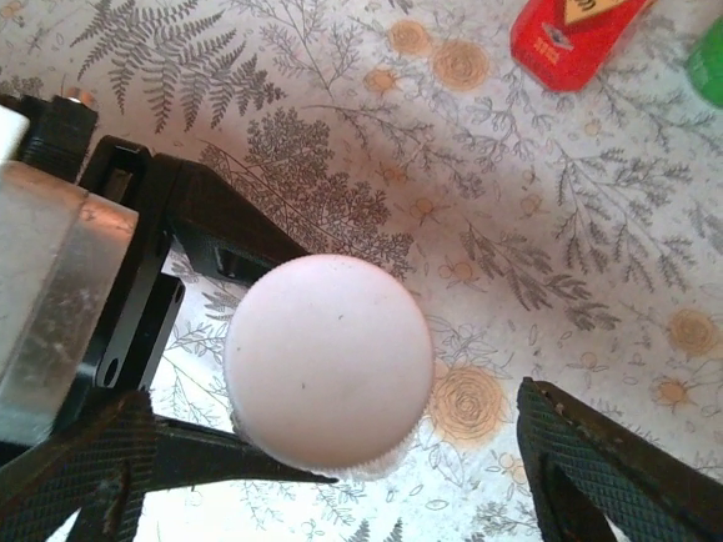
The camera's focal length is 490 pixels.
Operator: How wide is the white cap at x=330, y=354, so I know how far to open the claw? I need it in mm. Roughly is fine.
Robot: 38 mm
Operator: Please determine how far apart the white cap at x=330, y=354 and the green bottle at x=704, y=66 are. I need it in mm. Roughly is fine.
Robot: 350 mm
Operator: How far is the white cap at x=330, y=354 from me, looking through this camera? I need it in mm. Roughly is fine.
Robot: 88 mm
